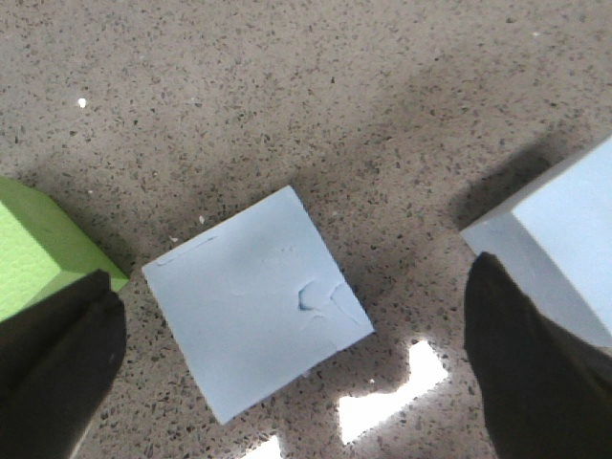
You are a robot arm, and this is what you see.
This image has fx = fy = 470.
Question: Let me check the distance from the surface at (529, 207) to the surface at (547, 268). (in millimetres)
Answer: 23 millimetres

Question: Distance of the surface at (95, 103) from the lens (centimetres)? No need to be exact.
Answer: 24 centimetres

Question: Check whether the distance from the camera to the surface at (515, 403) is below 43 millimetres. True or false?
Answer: false

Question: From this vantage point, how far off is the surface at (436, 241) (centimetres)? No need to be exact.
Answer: 22 centimetres

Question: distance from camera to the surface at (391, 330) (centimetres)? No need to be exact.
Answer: 22 centimetres

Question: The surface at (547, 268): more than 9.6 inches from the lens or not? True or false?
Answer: false

